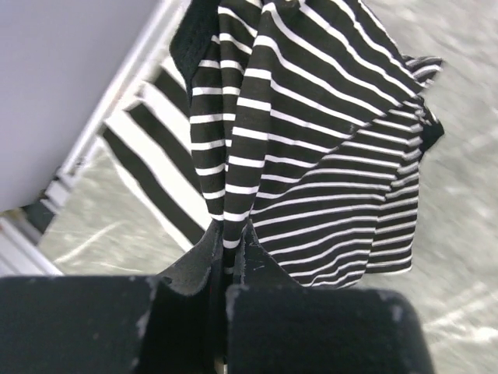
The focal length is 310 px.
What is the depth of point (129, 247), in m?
0.329
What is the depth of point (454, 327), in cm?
27.0
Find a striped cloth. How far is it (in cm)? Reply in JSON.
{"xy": [310, 114], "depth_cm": 18.7}
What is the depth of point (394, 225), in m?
0.253
